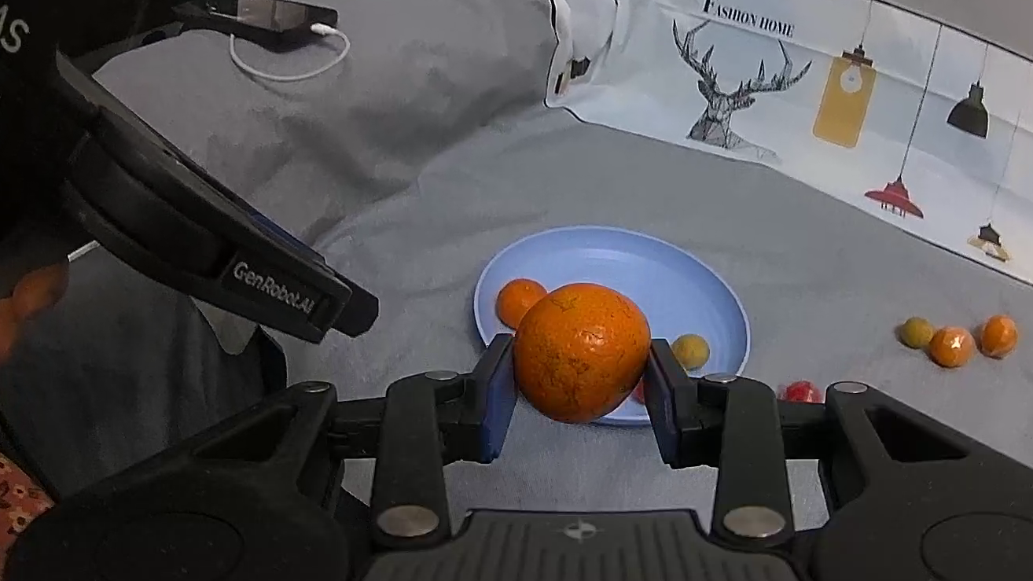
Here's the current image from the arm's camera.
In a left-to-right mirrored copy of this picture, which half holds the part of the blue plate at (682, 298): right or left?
left

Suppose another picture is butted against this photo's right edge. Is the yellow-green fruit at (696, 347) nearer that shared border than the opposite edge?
yes

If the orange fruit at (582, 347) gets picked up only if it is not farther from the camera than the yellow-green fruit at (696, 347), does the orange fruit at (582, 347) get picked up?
yes

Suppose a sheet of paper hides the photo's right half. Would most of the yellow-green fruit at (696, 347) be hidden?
yes

